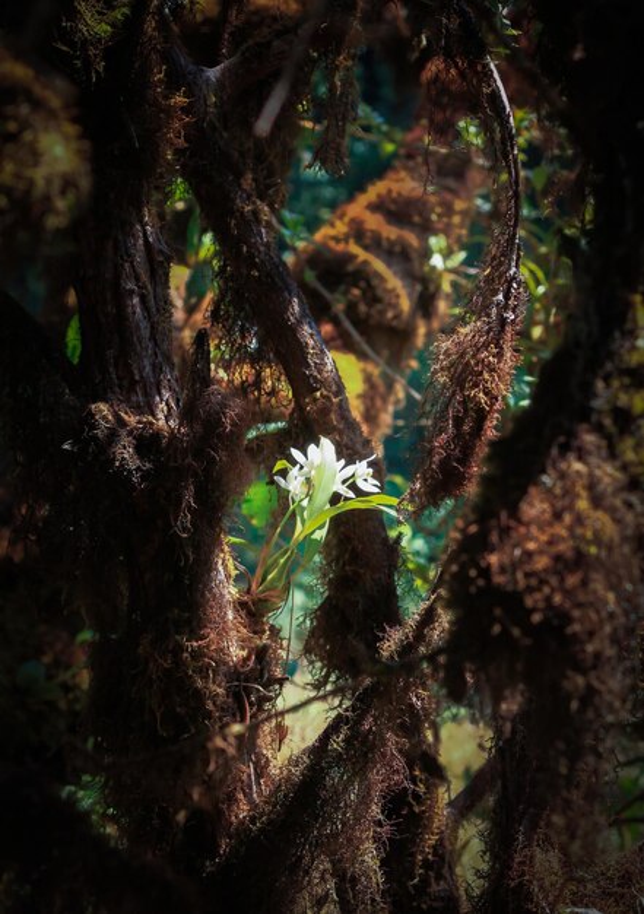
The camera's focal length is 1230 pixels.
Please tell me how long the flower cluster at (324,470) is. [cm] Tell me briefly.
Taking its longest dimension, the flower cluster at (324,470) measures about 9.4 cm.
